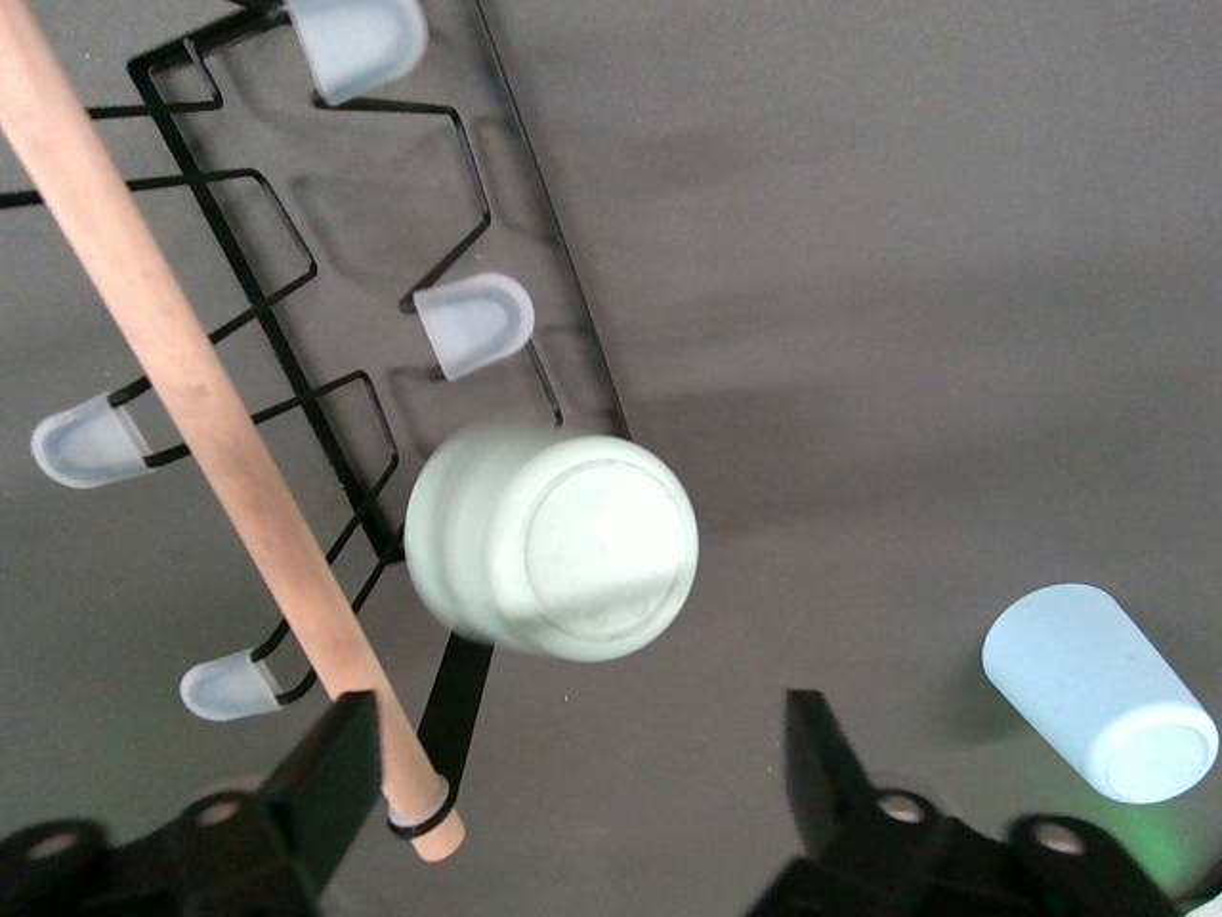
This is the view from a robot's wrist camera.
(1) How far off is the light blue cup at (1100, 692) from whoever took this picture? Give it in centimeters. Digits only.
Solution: 33
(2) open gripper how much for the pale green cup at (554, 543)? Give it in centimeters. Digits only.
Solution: 6
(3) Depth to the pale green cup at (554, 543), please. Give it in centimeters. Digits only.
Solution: 19
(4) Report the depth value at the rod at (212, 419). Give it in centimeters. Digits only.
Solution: 16
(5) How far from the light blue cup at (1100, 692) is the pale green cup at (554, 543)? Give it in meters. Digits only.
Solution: 0.28
